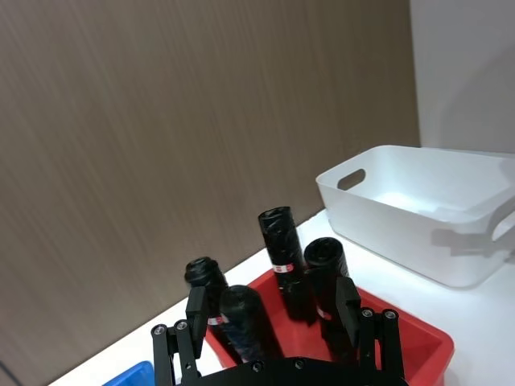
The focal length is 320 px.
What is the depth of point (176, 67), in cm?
49.8
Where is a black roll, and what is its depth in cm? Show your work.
Position in the image: (247, 326)
Edge pixels: (227, 334), (267, 317)
Size in pixels = sqrt((267 - 227)**2 + (334 - 317)**2) = 43 px
True size ~ 3.9 cm
Depth = focal length * true size / size in pixels = 320 * 3.9 / 43 = 29.0 cm
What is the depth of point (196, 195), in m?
0.557
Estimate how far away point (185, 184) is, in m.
0.542
